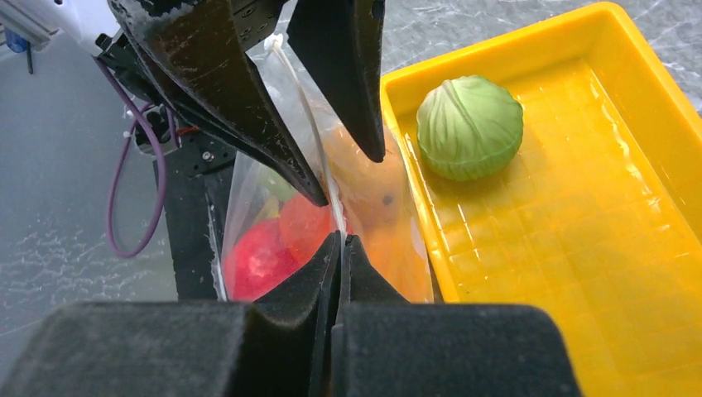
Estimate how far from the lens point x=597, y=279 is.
12.7 inches
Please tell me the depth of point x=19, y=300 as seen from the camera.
17.2 inches
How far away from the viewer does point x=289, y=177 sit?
6.1 inches
